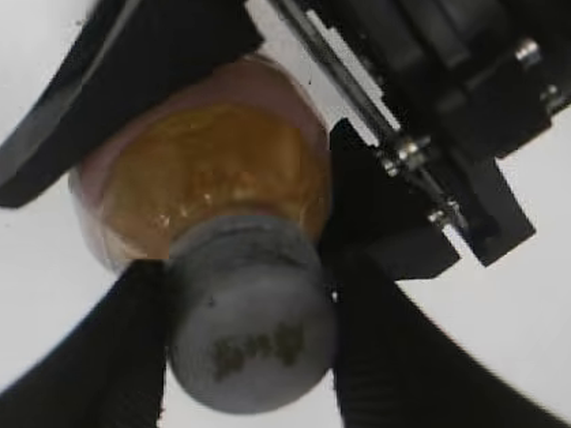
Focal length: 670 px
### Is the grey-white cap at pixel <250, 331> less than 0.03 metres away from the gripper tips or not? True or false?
True

